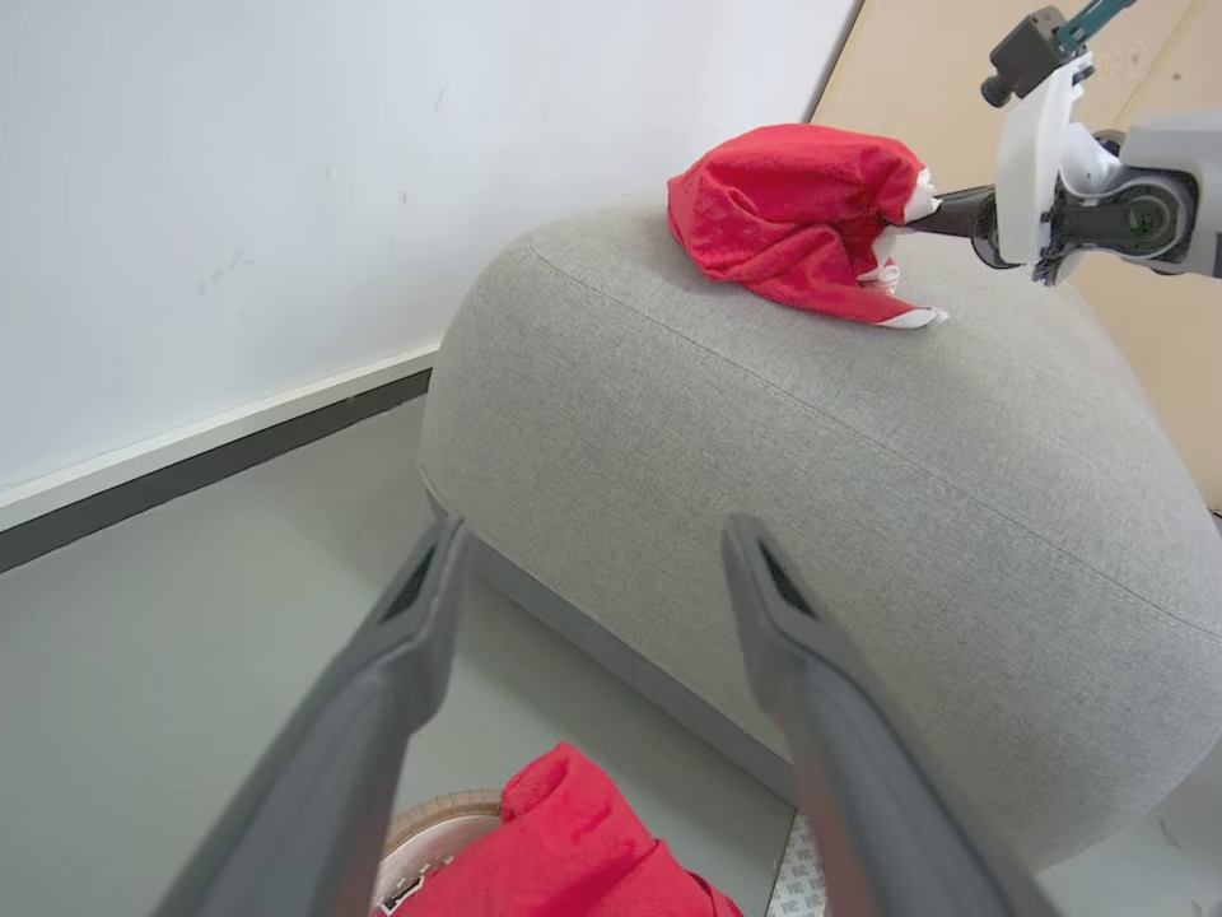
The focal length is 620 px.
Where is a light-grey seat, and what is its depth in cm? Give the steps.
Pixel: (951, 460)
Edges: (518, 242), (1207, 749)
Size in the image = √((1207 - 518)² + (749 - 242)²) = 855 px
True size ≈ 52.0 cm
Depth = focal length · true size / size in the image = 620 · 52.0 / 855 = 37.7 cm
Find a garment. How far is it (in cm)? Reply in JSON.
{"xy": [572, 861], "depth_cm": 28.6}
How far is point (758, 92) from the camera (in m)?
1.167
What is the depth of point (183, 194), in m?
0.441
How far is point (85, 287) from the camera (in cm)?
41.9
